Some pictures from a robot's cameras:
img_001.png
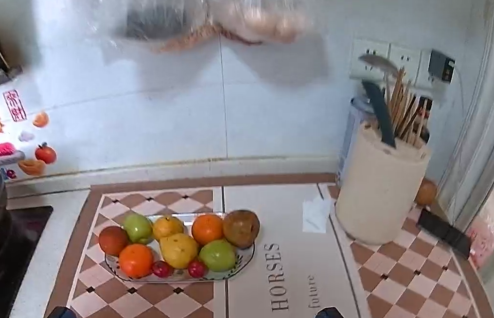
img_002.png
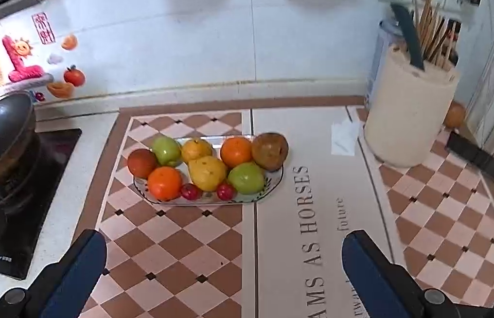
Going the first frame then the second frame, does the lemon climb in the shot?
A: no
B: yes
B
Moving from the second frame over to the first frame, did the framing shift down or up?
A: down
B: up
B
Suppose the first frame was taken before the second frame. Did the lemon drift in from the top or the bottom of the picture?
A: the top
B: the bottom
B
